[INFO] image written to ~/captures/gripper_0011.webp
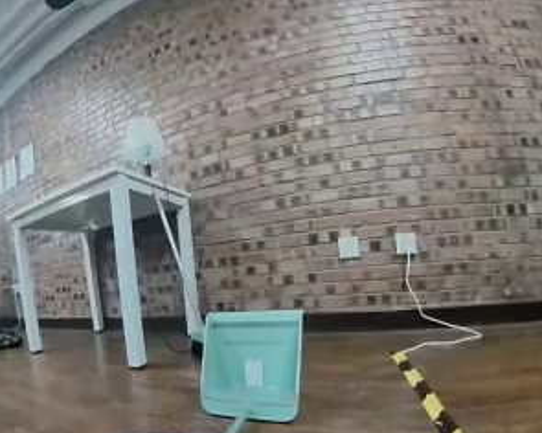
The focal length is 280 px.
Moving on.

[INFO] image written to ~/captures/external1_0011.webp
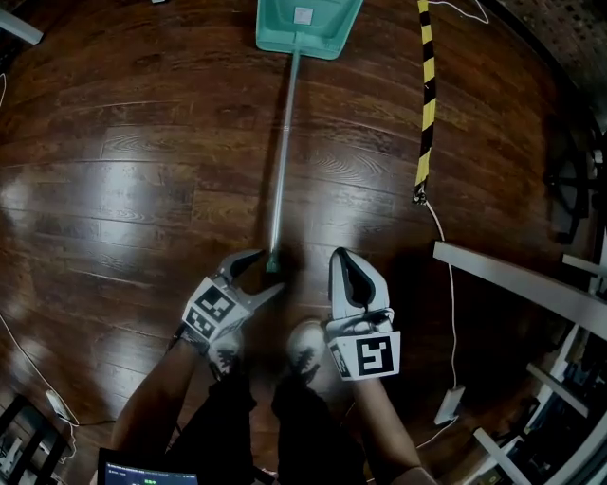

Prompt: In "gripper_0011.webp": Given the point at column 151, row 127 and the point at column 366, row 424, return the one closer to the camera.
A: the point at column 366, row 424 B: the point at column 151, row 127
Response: A

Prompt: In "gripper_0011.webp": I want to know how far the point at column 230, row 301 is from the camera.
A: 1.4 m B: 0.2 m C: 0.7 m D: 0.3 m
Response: A

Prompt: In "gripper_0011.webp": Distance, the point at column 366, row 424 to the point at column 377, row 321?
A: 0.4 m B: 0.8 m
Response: B

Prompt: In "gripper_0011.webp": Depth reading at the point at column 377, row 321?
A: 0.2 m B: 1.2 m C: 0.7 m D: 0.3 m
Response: B

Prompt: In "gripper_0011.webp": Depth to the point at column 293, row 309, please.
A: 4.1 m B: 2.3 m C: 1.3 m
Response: C

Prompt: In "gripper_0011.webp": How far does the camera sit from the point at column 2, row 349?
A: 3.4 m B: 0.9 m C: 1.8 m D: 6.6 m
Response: B

